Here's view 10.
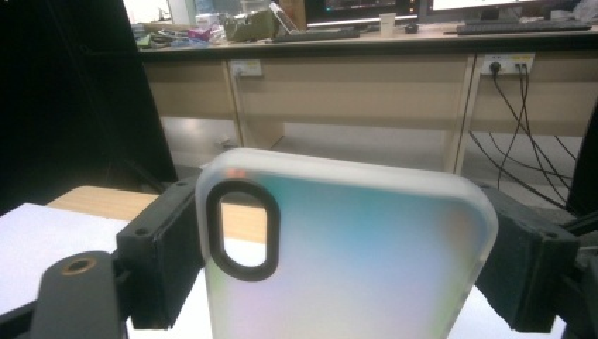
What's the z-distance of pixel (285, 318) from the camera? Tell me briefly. 0.09 m, roughly.
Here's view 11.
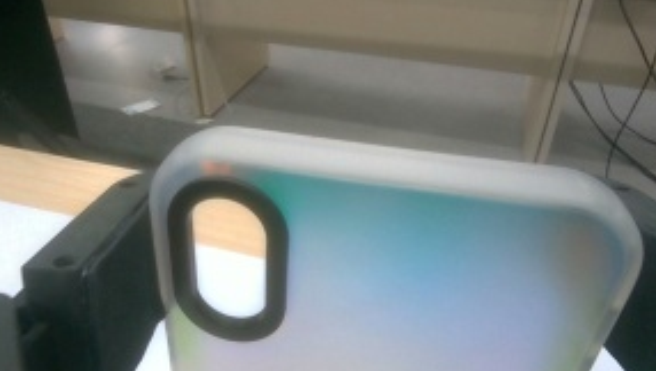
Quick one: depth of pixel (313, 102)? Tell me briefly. Estimated at 2.02 m.
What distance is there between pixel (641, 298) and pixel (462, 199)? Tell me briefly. 0.04 m or so.
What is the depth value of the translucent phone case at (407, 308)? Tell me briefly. Maybe 0.08 m.
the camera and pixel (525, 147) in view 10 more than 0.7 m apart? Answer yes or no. Yes
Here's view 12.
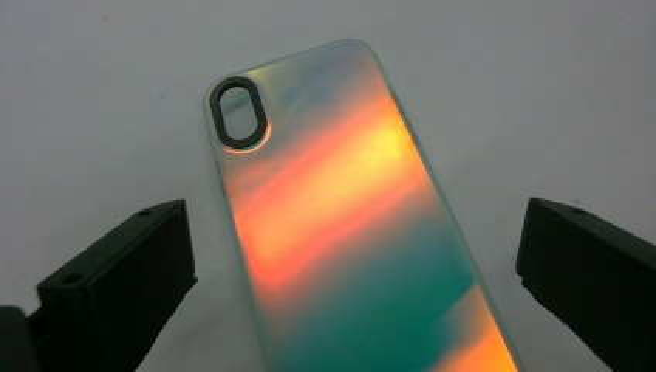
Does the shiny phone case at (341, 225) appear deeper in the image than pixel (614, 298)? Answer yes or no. Yes
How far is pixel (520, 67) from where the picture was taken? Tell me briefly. Looks like 0.15 m.
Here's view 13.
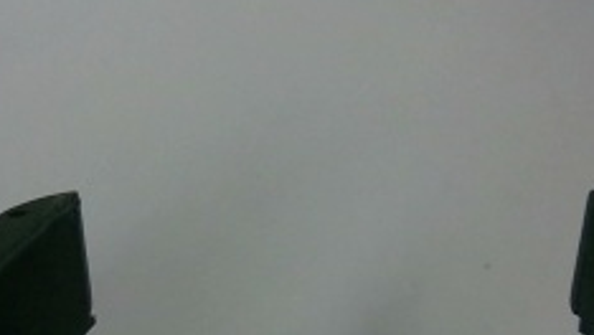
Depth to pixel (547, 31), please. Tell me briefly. Looks like 0.27 m.
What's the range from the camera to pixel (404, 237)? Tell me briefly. It's roughly 0.20 m from the lens.
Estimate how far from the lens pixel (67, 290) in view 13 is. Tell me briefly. Roughly 0.08 m.
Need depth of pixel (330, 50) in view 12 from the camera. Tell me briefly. Somewhere near 0.16 m.
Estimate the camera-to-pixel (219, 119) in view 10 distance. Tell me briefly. The camera is 1.87 m from pixel (219, 119) in view 10.
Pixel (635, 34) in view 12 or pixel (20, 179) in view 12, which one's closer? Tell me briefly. The closer one is pixel (20, 179) in view 12.
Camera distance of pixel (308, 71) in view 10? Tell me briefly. It's 1.55 m away.
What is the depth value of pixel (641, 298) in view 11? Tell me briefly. Close to 0.08 m.
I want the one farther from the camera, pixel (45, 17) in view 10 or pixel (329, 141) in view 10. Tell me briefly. I'd go with pixel (329, 141) in view 10.
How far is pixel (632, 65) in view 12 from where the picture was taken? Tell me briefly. I'd say 0.15 m.
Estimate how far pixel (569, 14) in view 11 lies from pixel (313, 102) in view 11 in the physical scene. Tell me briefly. About 1.01 m.
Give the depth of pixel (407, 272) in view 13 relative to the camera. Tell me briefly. About 0.19 m.
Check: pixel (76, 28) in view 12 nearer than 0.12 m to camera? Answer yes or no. No
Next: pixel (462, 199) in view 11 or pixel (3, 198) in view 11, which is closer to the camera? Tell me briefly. Going with pixel (462, 199) in view 11.
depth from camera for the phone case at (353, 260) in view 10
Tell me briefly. 0.08 m from the camera.
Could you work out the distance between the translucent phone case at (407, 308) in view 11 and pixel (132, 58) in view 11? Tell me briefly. About 2.57 m.
